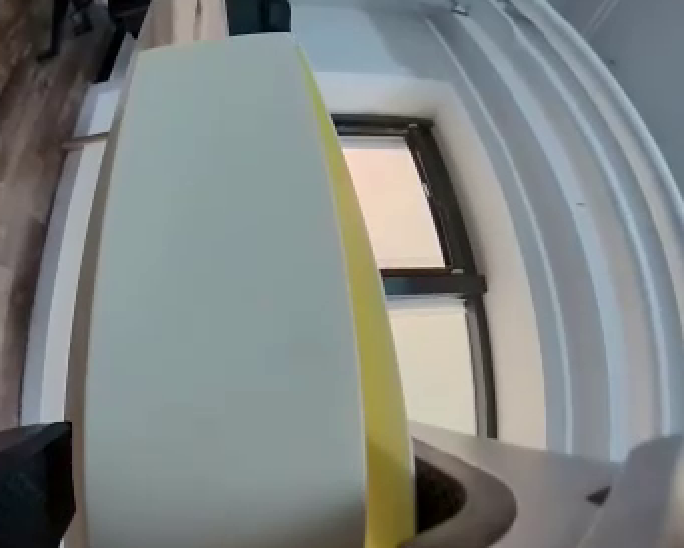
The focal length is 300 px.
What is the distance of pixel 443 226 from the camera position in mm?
1492

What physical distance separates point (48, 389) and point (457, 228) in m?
1.808

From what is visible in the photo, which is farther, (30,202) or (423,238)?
(423,238)

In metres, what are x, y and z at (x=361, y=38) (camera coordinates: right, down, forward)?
(0.196, -1.236, 1.449)

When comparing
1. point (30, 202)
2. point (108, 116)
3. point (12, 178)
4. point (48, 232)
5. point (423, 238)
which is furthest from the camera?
point (423, 238)

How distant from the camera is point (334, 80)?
4.303ft

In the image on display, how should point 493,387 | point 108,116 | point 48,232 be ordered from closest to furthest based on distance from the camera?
point 48,232 < point 108,116 < point 493,387

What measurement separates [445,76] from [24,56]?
1.867m

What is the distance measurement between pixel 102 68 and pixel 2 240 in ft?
3.590

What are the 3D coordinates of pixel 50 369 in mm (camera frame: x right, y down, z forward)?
(-893, 324, 631)

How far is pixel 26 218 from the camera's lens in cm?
61.6

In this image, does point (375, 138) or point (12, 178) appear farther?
point (375, 138)

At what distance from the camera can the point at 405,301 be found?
1376mm

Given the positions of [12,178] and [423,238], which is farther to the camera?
[423,238]

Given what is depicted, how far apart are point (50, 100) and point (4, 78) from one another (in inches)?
10.26

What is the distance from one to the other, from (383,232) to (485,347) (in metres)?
0.682

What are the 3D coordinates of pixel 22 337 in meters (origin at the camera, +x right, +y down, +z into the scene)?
(-0.984, 0.216, 0.587)

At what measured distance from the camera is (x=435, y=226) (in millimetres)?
1513

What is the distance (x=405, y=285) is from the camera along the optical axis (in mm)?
1313

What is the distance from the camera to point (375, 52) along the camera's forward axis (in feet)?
4.666

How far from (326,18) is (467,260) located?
1.476 meters

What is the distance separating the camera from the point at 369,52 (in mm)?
1409

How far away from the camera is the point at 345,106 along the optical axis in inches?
58.27
